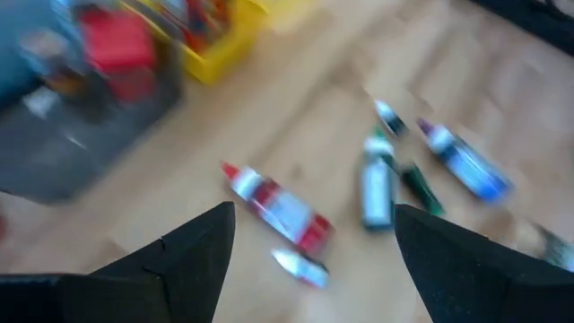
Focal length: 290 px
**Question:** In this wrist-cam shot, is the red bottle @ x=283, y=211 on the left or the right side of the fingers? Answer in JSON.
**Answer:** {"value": "left"}

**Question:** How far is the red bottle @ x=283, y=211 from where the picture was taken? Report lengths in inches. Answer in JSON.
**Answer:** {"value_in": 10.2}

